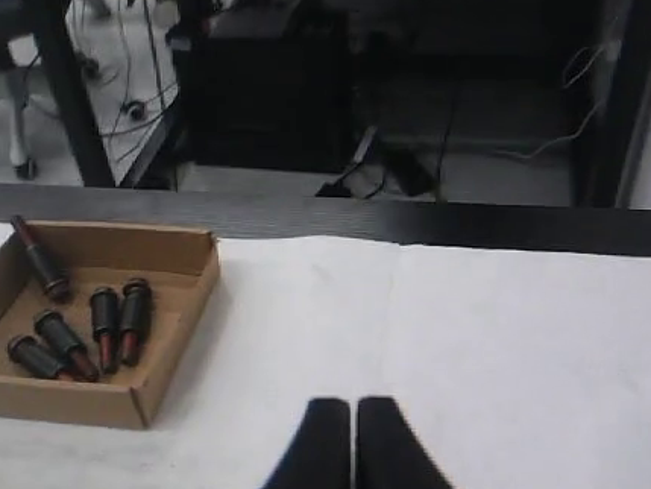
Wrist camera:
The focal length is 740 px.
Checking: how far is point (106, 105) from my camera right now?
2.169 metres
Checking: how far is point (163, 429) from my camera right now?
0.464 metres
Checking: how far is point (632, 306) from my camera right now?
0.518 metres
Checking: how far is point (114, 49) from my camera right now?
2.437 metres
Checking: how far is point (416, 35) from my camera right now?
2.362 metres
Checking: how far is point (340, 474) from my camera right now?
0.091 metres
